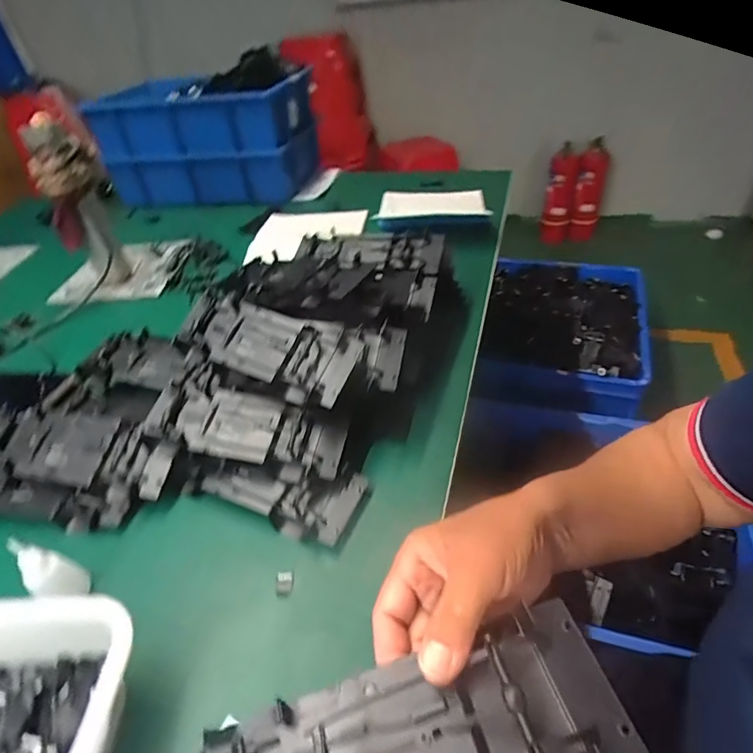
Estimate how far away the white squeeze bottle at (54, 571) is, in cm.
36.2
